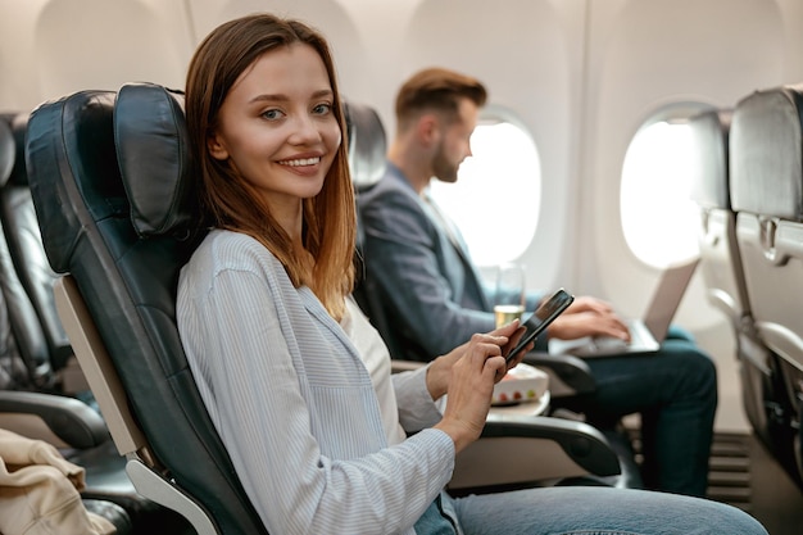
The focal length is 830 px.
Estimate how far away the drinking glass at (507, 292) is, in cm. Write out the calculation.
Endpoints: (509, 263), (509, 323)
Real size: about 17.9 cm
Size in the image = 323 - 263 = 60 px
Distance from the camera = focal length * real size / size in the image = 830 * 17.9 / 60 = 247.6 cm
